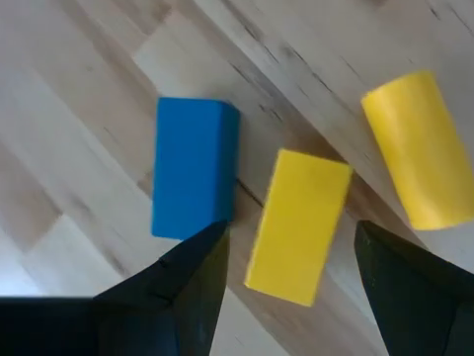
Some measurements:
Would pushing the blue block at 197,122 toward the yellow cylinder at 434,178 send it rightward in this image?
yes
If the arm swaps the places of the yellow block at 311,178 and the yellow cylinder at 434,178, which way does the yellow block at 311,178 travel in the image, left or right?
right
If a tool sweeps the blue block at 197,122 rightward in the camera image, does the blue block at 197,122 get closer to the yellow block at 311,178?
yes
